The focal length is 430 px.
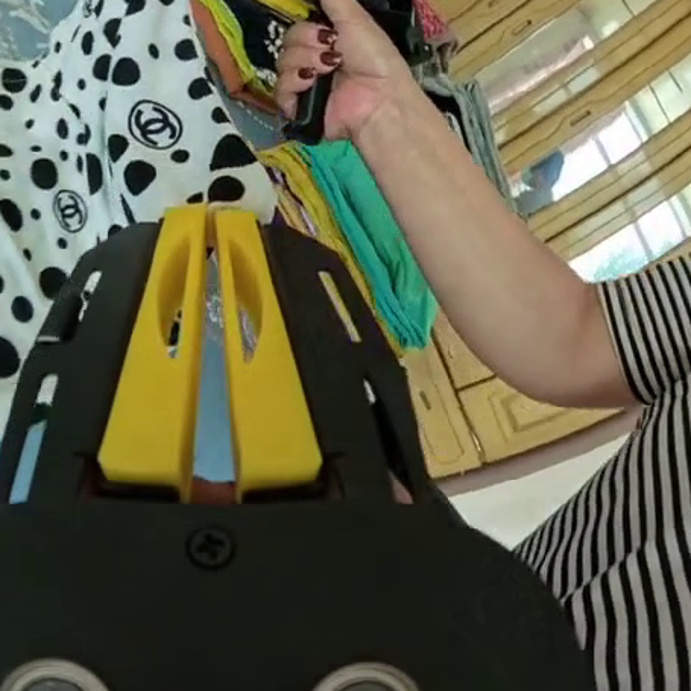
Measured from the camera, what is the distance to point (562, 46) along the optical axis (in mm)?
1393

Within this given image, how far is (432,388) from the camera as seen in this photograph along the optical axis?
2.207m

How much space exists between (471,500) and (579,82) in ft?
6.135

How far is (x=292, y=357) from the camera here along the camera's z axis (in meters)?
0.084

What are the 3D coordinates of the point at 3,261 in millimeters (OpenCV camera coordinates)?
(-250, -49, 241)

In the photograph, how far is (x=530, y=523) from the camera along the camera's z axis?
2.010 m

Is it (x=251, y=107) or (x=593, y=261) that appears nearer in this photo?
(x=251, y=107)

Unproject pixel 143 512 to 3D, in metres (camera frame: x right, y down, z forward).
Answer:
(-0.026, 0.025, 0.054)

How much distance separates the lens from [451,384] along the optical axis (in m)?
2.167

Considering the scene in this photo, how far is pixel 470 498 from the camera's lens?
2080mm

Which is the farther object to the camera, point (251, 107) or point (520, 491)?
point (520, 491)

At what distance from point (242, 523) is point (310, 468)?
0.017 meters

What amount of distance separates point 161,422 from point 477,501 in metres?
2.248

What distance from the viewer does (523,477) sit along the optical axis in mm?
1961

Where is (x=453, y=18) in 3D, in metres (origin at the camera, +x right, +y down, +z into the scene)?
(0.551, -1.281, 1.440)

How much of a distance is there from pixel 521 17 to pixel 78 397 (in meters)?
1.994

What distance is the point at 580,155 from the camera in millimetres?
1547

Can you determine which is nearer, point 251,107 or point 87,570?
point 87,570

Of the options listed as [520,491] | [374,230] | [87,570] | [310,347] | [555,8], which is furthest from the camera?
[520,491]

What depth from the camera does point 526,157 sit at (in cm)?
161.1

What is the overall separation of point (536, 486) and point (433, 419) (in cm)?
62.1

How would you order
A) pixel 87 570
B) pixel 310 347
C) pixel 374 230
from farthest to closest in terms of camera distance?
1. pixel 374 230
2. pixel 310 347
3. pixel 87 570

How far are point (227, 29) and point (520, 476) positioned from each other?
209.6 cm
